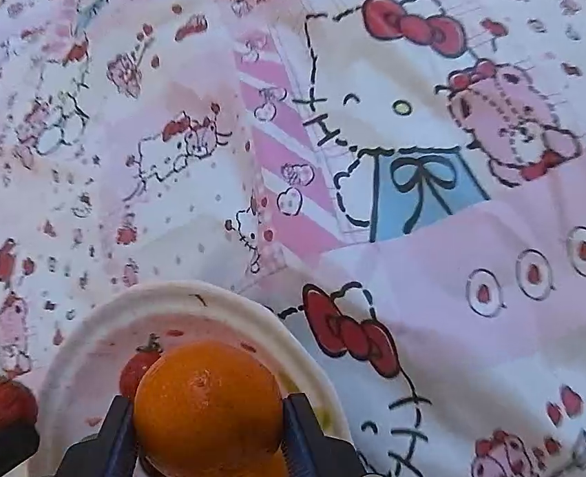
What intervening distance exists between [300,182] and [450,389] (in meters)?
0.10

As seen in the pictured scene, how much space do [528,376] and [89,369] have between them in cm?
21.9

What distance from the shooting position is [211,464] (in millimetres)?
95

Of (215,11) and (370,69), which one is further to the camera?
(215,11)

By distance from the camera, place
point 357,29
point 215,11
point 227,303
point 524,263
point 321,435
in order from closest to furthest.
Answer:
point 321,435
point 524,263
point 227,303
point 357,29
point 215,11

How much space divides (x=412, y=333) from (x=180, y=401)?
89 millimetres

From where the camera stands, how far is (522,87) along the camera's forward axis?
15.7 centimetres

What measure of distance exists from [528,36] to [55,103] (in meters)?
0.35

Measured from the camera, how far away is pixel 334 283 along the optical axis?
0.529 ft

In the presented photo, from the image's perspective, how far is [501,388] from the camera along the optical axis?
133mm

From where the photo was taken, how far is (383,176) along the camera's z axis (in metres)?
0.18

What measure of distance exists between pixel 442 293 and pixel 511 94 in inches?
3.61

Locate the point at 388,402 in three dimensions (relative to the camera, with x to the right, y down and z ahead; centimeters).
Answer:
(4.0, 6.2, 15.5)

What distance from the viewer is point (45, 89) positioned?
0.34 metres

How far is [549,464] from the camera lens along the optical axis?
11.8cm

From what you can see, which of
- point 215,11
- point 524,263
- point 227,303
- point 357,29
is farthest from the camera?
point 215,11

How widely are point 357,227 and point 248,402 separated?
0.303 feet

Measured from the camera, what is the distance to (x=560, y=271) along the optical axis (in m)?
0.13

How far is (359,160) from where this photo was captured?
0.607 feet

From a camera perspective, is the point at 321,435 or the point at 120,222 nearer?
the point at 321,435

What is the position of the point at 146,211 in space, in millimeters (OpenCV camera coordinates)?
(-82, -17, 231)

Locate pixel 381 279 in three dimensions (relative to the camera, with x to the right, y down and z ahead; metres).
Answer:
(0.033, 0.015, 0.158)

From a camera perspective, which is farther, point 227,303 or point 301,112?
point 301,112
